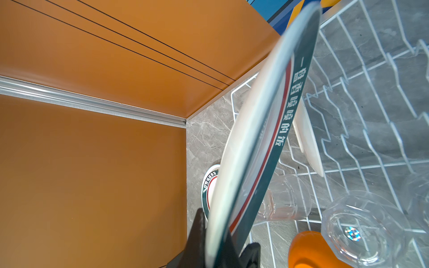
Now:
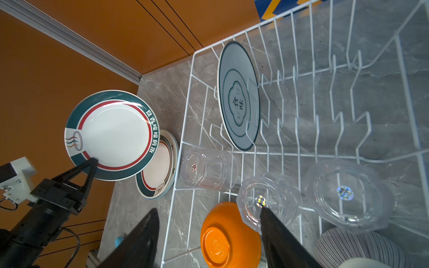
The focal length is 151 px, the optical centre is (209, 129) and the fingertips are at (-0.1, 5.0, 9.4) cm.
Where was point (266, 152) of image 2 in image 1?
[338, 169]
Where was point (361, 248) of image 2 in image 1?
out of view
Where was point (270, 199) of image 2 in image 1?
[365, 230]
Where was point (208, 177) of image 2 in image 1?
[278, 207]
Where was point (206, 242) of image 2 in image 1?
out of view
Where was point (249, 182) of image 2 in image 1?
[331, 212]
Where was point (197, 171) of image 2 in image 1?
[265, 205]
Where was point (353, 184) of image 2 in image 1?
out of view
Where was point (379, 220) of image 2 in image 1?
out of view
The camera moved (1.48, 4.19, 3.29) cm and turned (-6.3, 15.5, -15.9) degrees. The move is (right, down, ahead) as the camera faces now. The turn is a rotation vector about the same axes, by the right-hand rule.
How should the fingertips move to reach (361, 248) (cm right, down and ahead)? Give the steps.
Match in image 1: out of view, so can't triangulate
Depth ≈ 17.0 cm
Right of the camera ≈ 17.2 cm
Down from the camera ≈ 12.5 cm
Offset = (right, down, depth) - fingertips = (17.2, 12.5, 17.0) - (-0.1, 5.0, 9.4) = (17.3, 7.5, 7.6) cm
Between the fingers? no
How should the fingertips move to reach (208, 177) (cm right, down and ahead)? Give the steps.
Match in image 1: (278, 207)
Lens distortion: small, but non-square pixels can throw off triangulation
Depth ≈ 27.3 cm
Right of the camera ≈ -0.1 cm
Down from the camera ≈ 8.0 cm
Offset = (right, down, depth) - fingertips = (-0.1, 8.0, 27.3) - (-0.1, 5.0, 9.4) = (0.0, 3.0, 17.9) cm
Between the fingers? no
